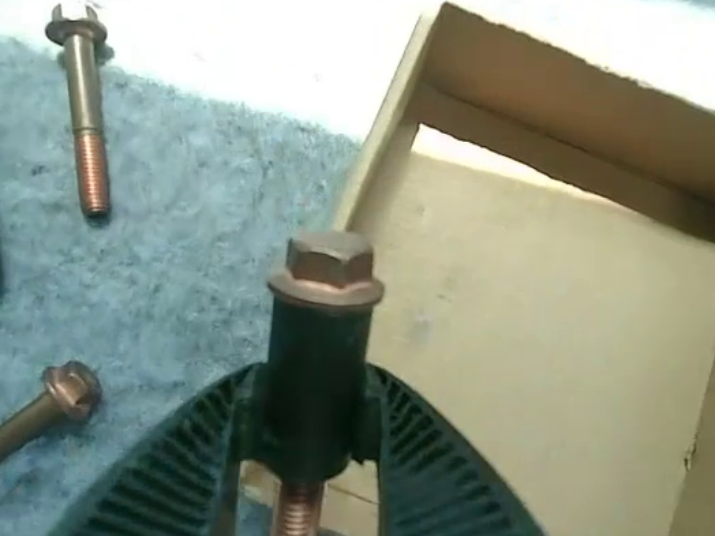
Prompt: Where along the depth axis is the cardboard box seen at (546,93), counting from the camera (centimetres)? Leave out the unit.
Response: 21.3

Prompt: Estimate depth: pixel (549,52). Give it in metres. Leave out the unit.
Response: 0.194

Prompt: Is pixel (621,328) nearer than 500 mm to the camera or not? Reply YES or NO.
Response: YES

